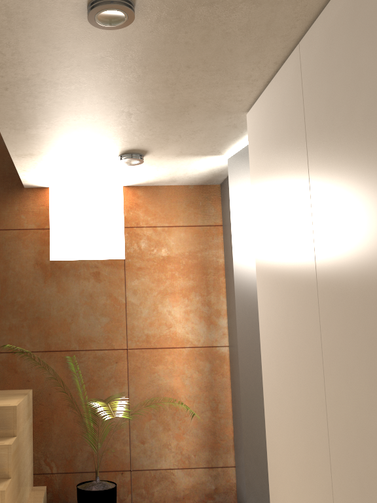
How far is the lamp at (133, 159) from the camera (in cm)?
394.8
